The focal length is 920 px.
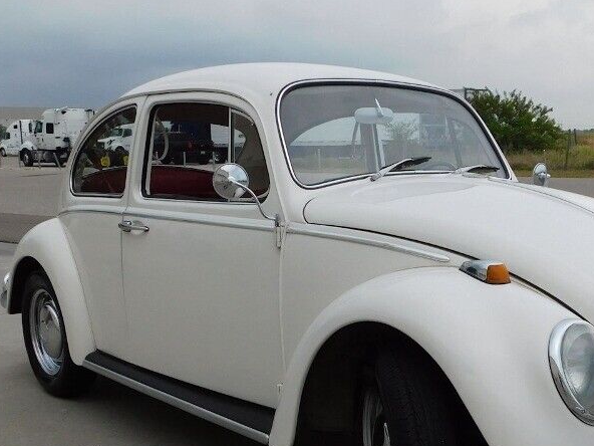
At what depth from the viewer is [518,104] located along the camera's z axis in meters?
38.9

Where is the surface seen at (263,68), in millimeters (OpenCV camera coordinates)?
(-144, -689, 4234)

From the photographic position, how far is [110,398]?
5277 mm

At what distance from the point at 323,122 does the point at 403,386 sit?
1.43 metres

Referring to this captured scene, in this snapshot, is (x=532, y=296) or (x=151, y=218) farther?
(x=151, y=218)

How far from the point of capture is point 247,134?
3.90 meters

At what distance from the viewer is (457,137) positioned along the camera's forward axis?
4260 mm

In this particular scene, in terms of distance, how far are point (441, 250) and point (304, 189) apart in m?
0.77

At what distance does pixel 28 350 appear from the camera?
553 cm

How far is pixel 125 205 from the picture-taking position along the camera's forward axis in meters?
4.50

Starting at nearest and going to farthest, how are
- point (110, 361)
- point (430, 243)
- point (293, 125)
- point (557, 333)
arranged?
point (557, 333)
point (430, 243)
point (293, 125)
point (110, 361)

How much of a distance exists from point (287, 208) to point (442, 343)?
3.56 feet

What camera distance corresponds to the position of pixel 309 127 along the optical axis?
3.79 meters

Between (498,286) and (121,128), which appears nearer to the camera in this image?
(498,286)

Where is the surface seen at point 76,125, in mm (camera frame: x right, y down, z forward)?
(-10283, -4533, 45038)

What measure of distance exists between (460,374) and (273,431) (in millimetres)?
976

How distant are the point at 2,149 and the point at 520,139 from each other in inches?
1342

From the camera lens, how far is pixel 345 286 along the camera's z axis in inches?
127

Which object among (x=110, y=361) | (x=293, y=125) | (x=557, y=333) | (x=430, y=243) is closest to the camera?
(x=557, y=333)

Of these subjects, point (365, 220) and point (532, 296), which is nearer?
point (532, 296)

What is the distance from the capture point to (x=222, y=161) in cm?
405

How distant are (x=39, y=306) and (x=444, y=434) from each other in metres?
3.35

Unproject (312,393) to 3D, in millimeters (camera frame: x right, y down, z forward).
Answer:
(58, 630, 3362)
